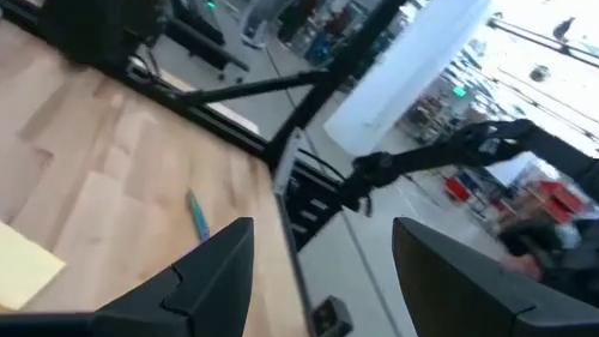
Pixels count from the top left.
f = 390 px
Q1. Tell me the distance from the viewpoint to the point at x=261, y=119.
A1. 79.8 centimetres

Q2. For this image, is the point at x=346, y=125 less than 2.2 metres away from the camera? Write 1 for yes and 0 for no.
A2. 0

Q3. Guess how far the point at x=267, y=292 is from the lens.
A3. 44.7 centimetres

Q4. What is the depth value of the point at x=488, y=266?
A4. 7.5 centimetres

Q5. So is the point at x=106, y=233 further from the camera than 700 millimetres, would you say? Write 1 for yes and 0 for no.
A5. 0

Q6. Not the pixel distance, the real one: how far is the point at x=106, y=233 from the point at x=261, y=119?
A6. 48.0 centimetres

